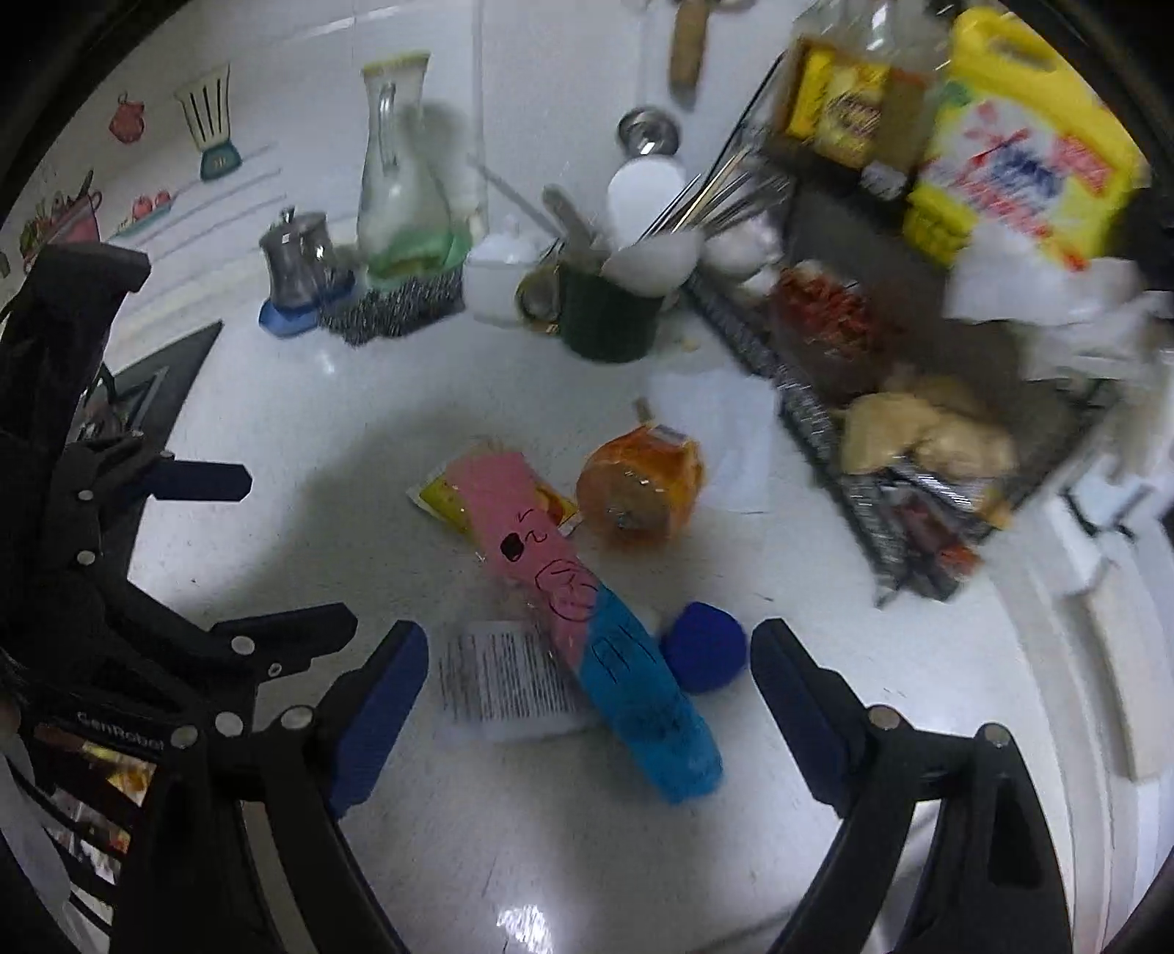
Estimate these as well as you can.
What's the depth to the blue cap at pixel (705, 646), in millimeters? 206 mm
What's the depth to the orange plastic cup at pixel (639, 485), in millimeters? 224 mm
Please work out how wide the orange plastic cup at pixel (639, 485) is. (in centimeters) 6.4 cm
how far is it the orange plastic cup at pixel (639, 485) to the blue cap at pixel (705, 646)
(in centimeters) 8.7 cm
